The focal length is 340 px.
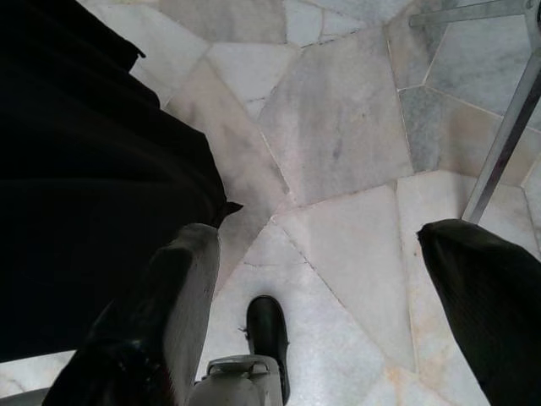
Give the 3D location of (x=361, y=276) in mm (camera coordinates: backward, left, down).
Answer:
(-632, -169, 146)

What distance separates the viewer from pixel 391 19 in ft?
2.252

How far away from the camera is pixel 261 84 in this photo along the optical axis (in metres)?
0.692

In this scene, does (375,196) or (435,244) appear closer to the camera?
(435,244)

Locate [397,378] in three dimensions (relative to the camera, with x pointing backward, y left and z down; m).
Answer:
(-0.612, -0.230, 0.328)

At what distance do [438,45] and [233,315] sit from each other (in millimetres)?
665

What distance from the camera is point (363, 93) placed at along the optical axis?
675mm

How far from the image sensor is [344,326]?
2.051ft

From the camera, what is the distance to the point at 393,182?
0.649 meters

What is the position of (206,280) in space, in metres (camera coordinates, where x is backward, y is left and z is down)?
(-0.084, 0.016, 0.020)

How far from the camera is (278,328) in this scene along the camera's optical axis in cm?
59.6

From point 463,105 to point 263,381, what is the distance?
0.611 meters

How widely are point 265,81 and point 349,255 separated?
1.259 feet

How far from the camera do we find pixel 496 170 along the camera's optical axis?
0.530m

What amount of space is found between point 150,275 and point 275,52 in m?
0.707

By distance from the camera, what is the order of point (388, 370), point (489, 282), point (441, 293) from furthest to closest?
point (388, 370) > point (441, 293) > point (489, 282)

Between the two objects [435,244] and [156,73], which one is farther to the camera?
[156,73]

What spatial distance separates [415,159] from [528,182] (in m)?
0.209

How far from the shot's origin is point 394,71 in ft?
2.214

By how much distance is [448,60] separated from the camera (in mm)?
667

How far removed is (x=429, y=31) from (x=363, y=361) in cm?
65.3

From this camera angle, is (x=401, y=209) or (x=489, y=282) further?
(x=401, y=209)

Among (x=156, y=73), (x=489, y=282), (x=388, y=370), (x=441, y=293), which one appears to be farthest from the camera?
(x=156, y=73)
